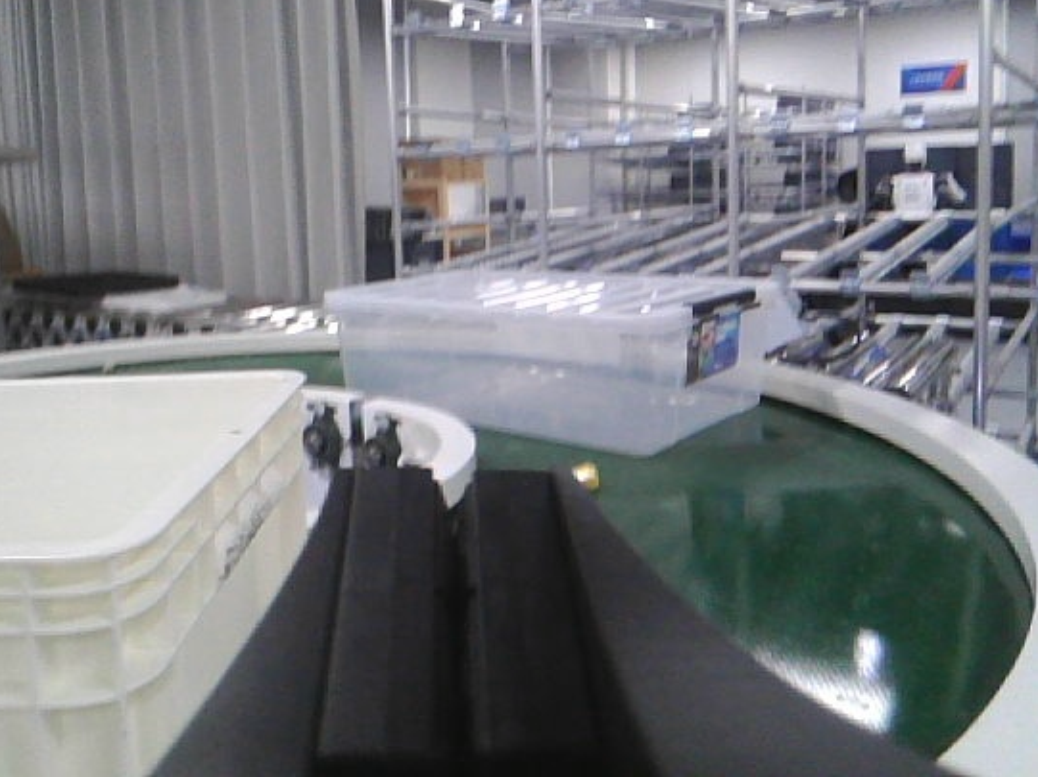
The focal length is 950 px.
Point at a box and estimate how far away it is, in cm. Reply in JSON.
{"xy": [616, 363], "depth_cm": 115.3}
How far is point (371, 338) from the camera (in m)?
1.451
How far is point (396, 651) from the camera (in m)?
0.085
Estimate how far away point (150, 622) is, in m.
0.339
